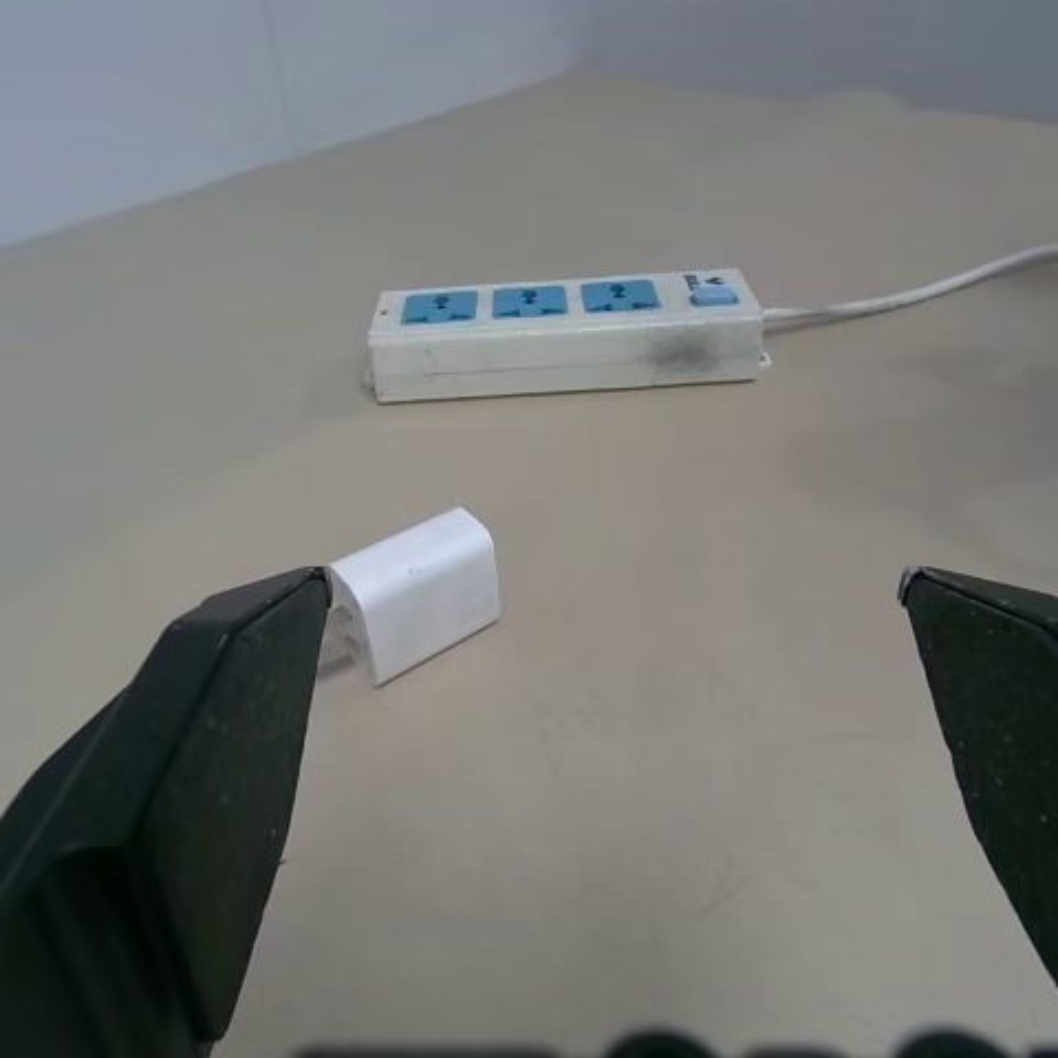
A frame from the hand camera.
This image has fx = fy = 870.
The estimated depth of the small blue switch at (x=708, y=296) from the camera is 39.8 cm.
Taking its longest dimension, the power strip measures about 17.4 cm.
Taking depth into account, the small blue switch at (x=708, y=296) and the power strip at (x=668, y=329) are 3.0 cm apart.
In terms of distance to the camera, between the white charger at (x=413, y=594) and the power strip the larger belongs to the power strip.
